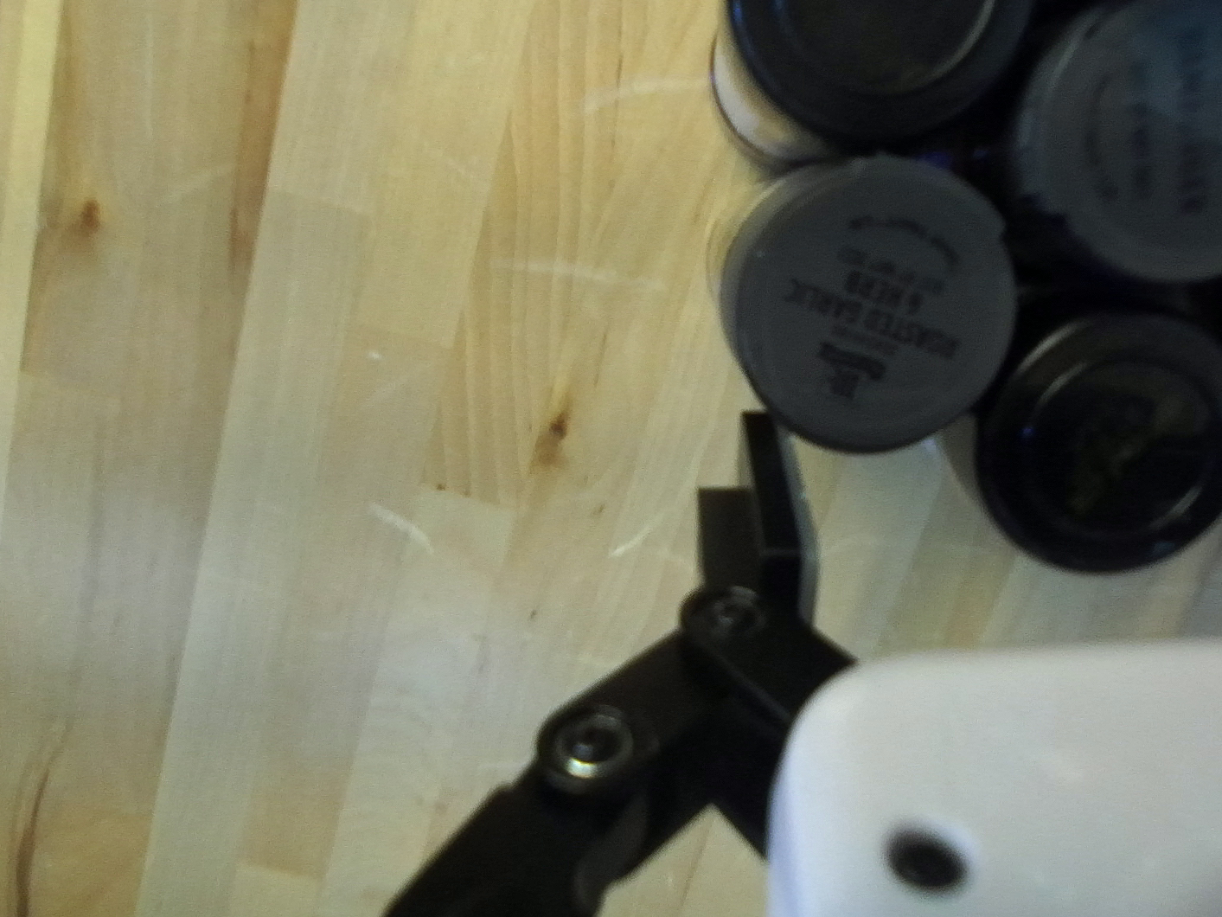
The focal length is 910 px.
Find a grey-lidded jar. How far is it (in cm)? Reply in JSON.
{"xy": [870, 303], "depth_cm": 13.2}
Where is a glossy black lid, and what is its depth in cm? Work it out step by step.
Location: (1116, 440)
Endpoints: (1013, 541), (1219, 342)
Apparent size = √((1219 − 1013)² + (541 − 342)²) = 286 px
Physical size ≈ 4.4 cm
Depth = focal length × physical size / apparent size = 910 × 4.4 / 286 = 14.0 cm
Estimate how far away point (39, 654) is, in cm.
27.3
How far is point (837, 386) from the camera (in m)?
0.14
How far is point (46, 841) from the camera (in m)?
0.29
